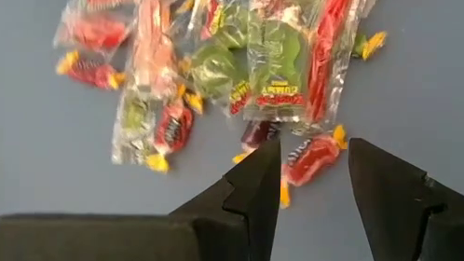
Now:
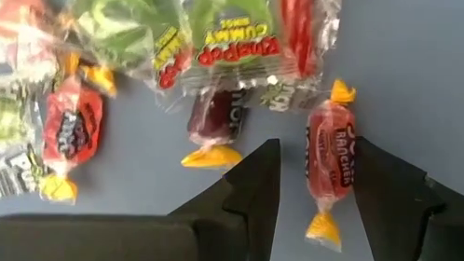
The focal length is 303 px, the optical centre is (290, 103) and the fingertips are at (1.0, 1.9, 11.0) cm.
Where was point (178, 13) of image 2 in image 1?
[249, 74]
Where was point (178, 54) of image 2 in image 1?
[244, 95]
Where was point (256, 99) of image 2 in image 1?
[285, 127]
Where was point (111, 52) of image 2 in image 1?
[205, 88]
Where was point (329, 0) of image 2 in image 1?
[337, 77]
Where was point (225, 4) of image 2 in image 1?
[276, 72]
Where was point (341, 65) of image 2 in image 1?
[342, 119]
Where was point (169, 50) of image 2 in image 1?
[239, 92]
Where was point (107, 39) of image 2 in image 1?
[207, 81]
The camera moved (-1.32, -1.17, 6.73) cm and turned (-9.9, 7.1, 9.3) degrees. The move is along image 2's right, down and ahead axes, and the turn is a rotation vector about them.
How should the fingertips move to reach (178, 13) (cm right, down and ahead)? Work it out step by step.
Same point in image 1: (249, 74)
Lens distortion: small
With the camera's turn undone = (249, 74) rotated by (9.9, -7.1, -9.3) degrees = (199, 29)
Disparity in x = 199 - 178 = 21 px
Pixels from centre = 199 - 290 = -91 px
Depth = (focal length * move right - pixels from centre * move ahead) / disparity = (303 * (-1.32) - (-91) * 6.73) / 21 = (-399.96 - (-612.43)) / 21 = 212.47 / 21 = 10.1 cm
Right of the camera = (x - centre x) * depth / focal length = (178 - 290) * 10.1 / 303 = -3.7 cm
Down from the camera = (y - centre y) * depth / focal length = (13 - 103) * 10.1 / 303 = -3.0 cm
Offset = (right, down, depth) - fingertips = (-3.7, -3.0, 10.1) - (1.0, 1.9, 11.0) = (-4.7, -4.9, -0.9) cm
Between the fingers? no
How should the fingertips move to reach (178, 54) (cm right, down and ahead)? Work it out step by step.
Same point in image 1: (244, 95)
Lens distortion: small, but the shift is too small to rely on once the turn is undone
Estimated depth ~ 10.0 cm
Right of the camera = (x - centre x) * depth / focal length = (178 - 290) * 10.0 / 303 = -3.7 cm
Down from the camera = (y - centre y) * depth / focal length = (54 - 103) * 10.0 / 303 = -1.6 cm
Offset = (right, down, depth) - fingertips = (-3.7, -1.6, 10.0) - (1.0, 1.9, 11.0) = (-4.7, -3.5, -1.0) cm
Between the fingers? no
